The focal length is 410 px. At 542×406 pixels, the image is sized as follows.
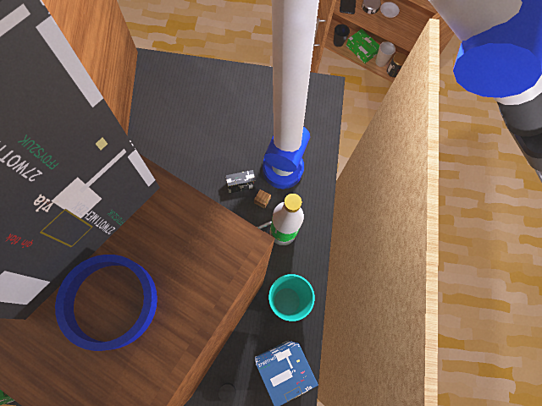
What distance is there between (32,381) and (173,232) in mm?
193

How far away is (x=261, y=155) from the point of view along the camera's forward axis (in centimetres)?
97.8

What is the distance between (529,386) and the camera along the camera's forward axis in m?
1.710

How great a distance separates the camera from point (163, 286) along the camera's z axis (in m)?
0.424

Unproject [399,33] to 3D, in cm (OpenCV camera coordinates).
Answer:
(59.9, -79.3, 190.5)

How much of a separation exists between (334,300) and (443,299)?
0.652 meters

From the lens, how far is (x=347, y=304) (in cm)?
123.5

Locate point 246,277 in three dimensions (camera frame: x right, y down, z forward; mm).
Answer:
(-26, 78, 430)

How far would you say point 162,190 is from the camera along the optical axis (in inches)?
17.90

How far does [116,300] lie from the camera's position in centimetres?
41.7

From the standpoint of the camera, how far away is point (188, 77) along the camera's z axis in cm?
103.3

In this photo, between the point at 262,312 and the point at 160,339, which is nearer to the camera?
the point at 160,339

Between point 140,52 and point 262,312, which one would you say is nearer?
point 262,312

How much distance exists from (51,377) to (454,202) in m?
1.897

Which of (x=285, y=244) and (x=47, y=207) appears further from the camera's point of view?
(x=285, y=244)

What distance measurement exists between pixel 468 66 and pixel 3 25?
366 mm

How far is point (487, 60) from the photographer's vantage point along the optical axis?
366 millimetres
